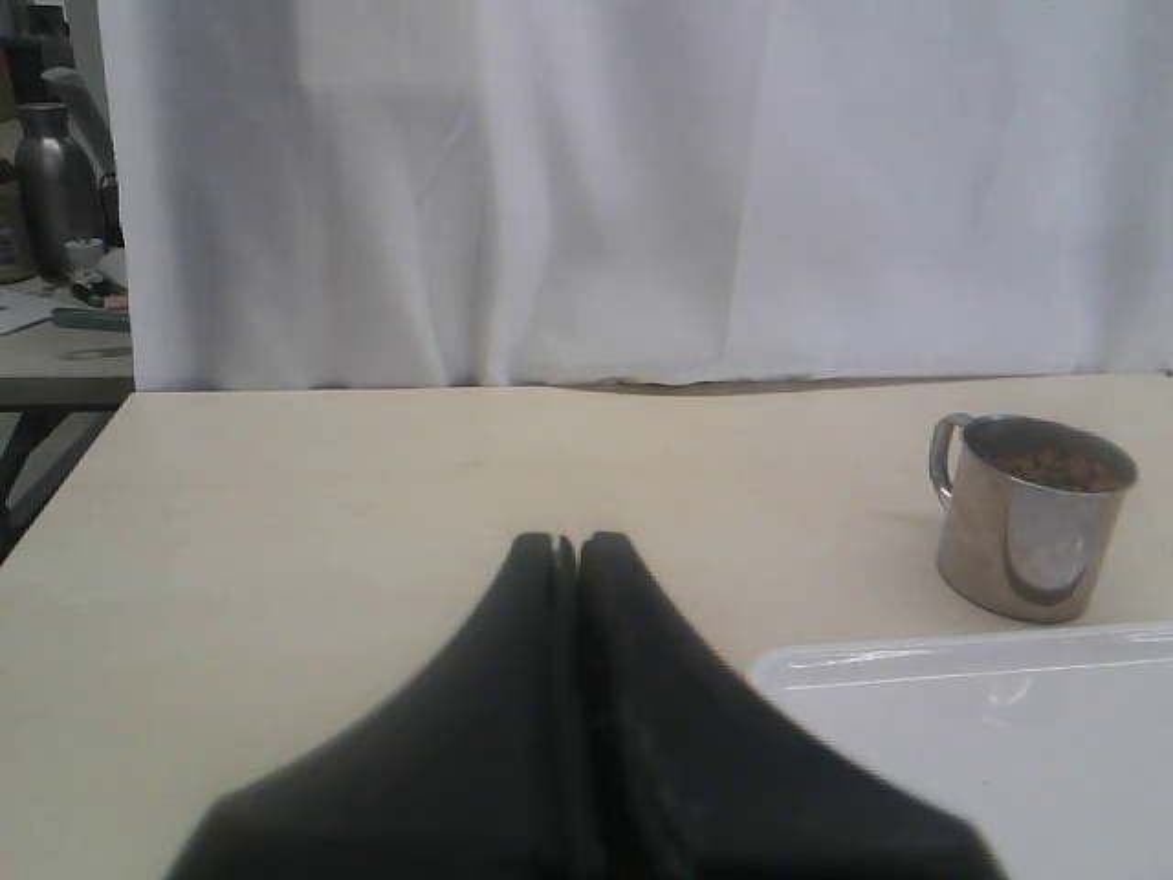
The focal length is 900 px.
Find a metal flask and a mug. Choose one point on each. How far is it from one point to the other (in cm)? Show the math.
Metal flask: pixel (55, 173), depth ≈ 89.1 cm
Mug: pixel (1032, 499), depth ≈ 43.6 cm
Offset across the image ≈ 77.8 cm
Depth offset = 89.1 - 43.6 = 45.5 cm
Total distance = sqrt(offset across the image^2 + depth offset^2) = sqrt(77.8^2 + 45.5^2) = 90.1 cm
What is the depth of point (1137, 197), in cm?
68.8
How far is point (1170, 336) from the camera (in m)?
0.749
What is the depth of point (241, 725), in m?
0.384
